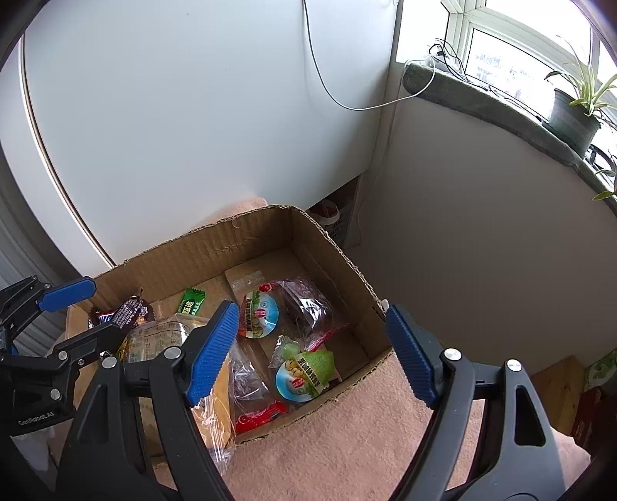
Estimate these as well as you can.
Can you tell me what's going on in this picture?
A black robotic gripper with blue pads is held over an open cardboard box of packaged snacks and sweets, which sits on a pinkish cloth near a wall and a window.
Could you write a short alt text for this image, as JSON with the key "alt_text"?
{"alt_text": "Black gripper with blue pads above an open cardboard box of wrapped snacks on a pinkish cloth"}
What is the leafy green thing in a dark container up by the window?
A potted plant
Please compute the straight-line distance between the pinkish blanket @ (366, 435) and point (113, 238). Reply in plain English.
That's roughly 323 mm.
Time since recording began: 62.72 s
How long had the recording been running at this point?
It had been running for 62.72 s.
